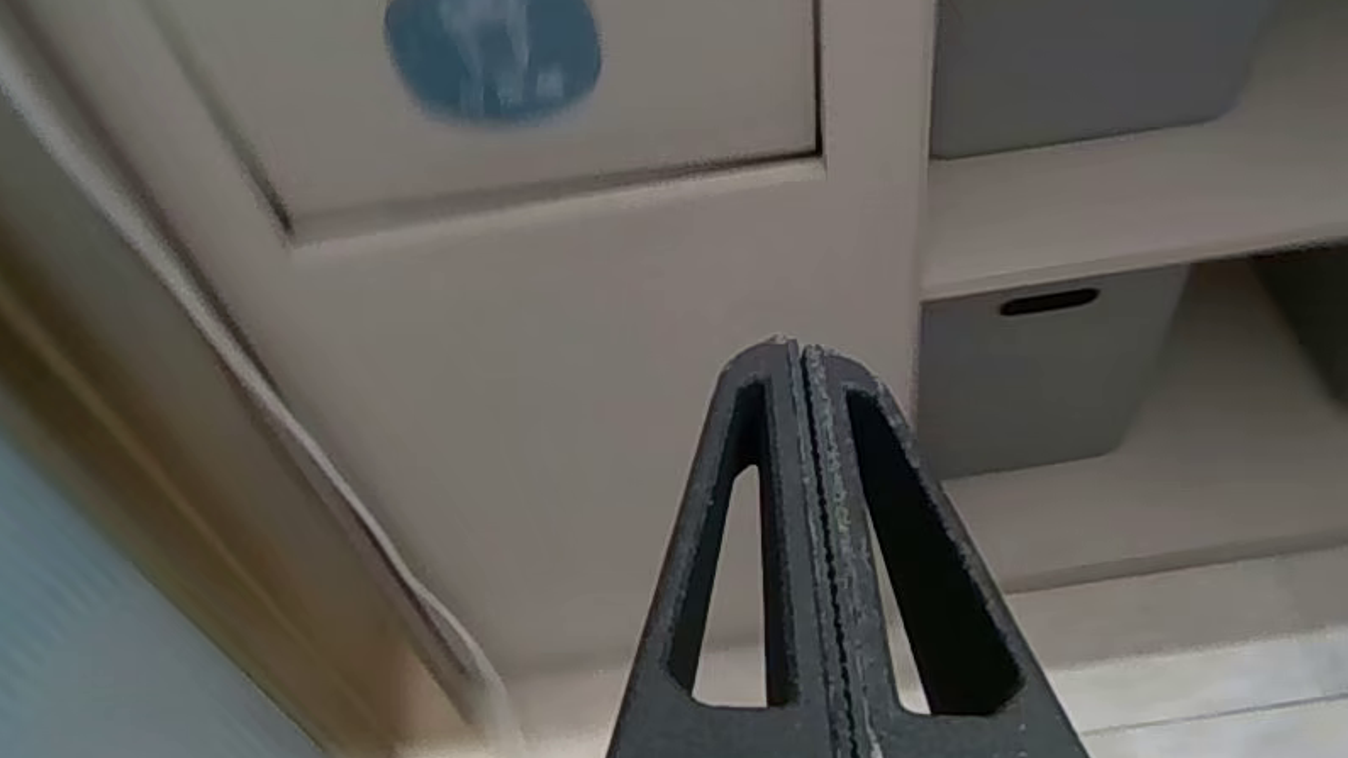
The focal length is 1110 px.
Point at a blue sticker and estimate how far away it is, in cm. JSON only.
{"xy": [494, 50], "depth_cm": 52.8}
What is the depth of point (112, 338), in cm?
57.6
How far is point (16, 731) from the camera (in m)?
0.527
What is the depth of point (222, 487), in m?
0.687
